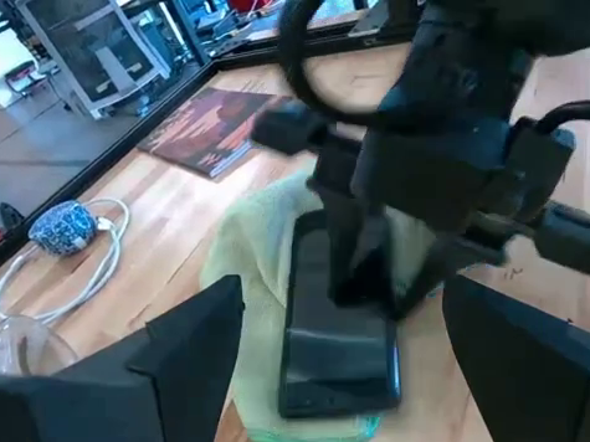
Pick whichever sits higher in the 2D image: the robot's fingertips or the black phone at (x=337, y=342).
the robot's fingertips
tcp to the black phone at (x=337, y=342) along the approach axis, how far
around 11.2 centimetres
